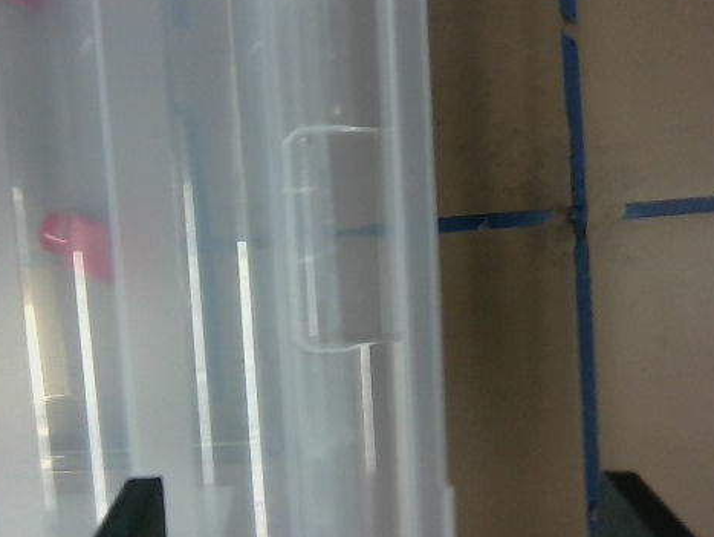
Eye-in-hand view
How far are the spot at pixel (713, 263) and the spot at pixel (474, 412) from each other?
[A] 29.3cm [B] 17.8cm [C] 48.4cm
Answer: B
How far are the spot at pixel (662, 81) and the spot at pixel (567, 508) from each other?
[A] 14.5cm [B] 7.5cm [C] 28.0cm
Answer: C
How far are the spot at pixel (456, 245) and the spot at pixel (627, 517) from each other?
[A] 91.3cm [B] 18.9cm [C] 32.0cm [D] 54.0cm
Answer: C
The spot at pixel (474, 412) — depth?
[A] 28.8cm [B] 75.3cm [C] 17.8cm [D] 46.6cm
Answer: D
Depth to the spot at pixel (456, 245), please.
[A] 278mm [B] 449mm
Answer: B
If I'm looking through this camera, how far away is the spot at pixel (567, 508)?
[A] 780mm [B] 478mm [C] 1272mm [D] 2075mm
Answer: B
